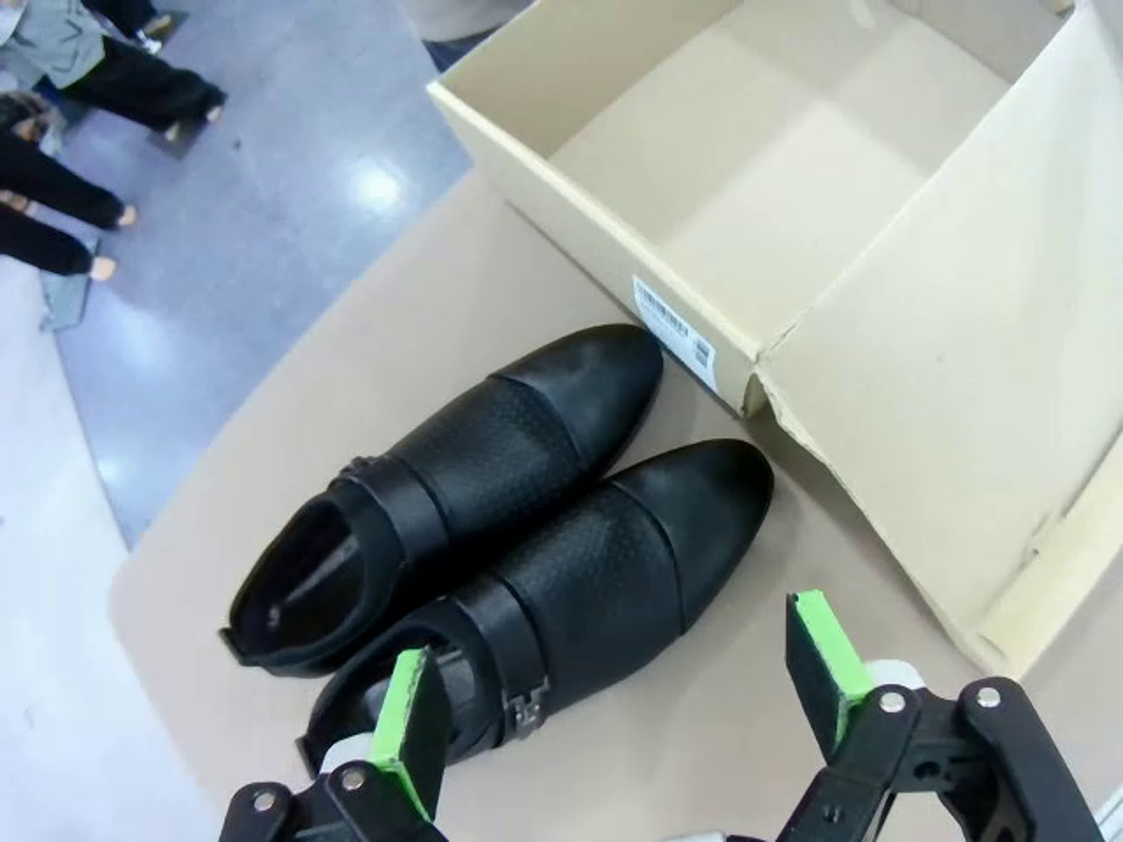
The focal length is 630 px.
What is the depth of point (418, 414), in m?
0.381
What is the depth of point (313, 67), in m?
1.605
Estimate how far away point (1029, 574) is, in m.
0.284
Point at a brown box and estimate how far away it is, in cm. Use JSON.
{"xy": [590, 221], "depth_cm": 25.3}
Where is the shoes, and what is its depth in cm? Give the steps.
Position in the image: (509, 509)
Opposite edges: (402, 440), (486, 556)
Size in the image = sqrt((486 - 402)^2 + (556 - 440)^2) = 143 px
True size: about 7.3 cm
Distance = focal length * true size / size in the image = 630 * 7.3 / 143 = 32.2 cm
